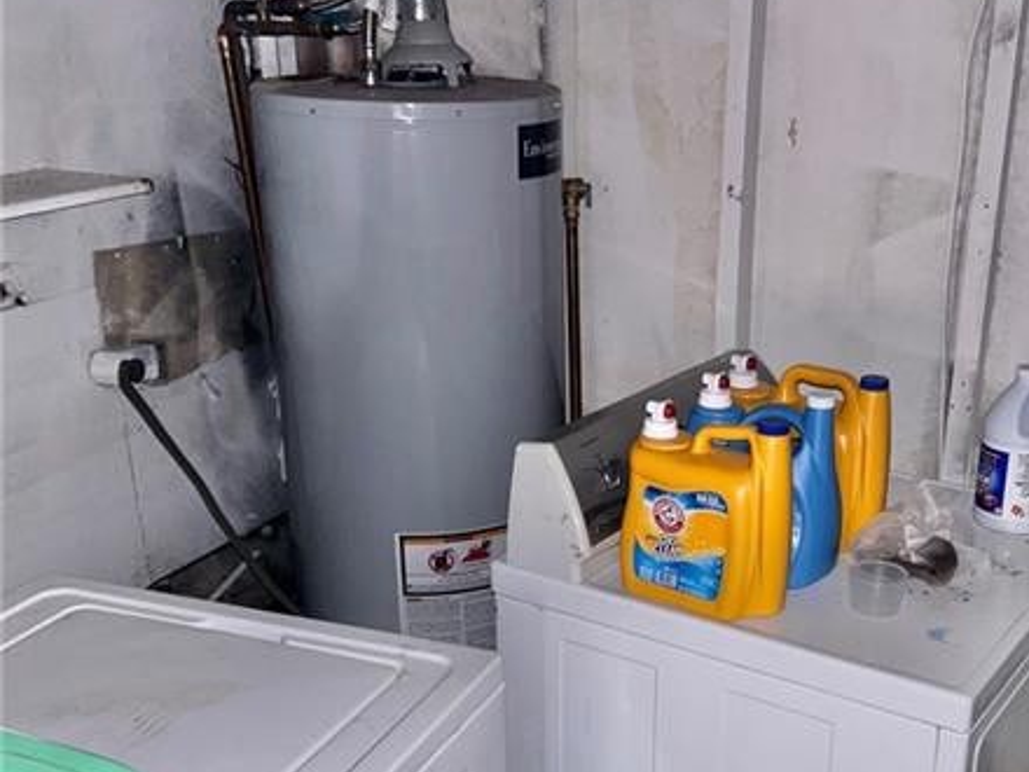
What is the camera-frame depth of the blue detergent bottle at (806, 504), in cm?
169.0
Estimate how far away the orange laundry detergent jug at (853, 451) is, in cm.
181.6
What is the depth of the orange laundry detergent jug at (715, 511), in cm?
160.0
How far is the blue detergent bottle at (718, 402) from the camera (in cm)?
169.5
